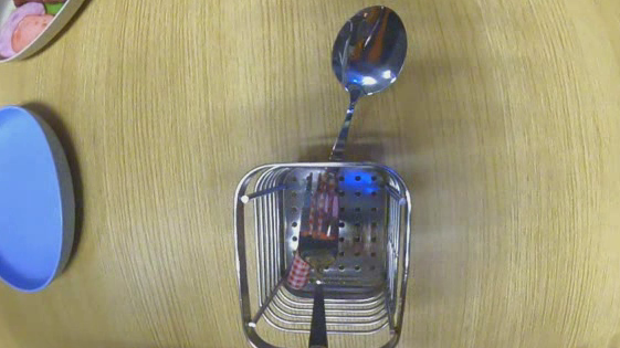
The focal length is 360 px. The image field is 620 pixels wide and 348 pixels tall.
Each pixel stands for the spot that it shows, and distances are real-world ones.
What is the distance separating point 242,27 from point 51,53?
0.224 m

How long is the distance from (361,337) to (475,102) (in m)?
0.218

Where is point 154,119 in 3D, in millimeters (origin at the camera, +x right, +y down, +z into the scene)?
(-125, -53, 272)

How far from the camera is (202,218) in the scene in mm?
267

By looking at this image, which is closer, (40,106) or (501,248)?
(501,248)

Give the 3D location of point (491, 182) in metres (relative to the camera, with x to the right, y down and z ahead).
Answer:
(0.125, 0.004, 0.230)

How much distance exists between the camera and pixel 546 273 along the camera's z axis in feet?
0.730

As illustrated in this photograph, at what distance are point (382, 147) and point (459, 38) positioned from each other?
11.1cm

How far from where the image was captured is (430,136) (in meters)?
0.236

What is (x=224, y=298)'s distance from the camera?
268 mm

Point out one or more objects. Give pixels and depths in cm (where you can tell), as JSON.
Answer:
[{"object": "wire cutlery holder", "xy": [323, 261]}, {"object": "spoon", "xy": [367, 54]}, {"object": "blue plate", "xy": [18, 197], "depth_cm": 29.5}, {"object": "wooden table", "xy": [542, 166], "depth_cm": 22.3}]

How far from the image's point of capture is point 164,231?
0.897 feet

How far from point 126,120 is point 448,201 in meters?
0.263

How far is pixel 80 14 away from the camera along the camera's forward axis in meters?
0.285

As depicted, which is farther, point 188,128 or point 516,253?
point 188,128

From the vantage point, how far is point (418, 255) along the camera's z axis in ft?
0.785

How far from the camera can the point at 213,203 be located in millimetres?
265

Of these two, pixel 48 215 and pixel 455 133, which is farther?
pixel 48 215
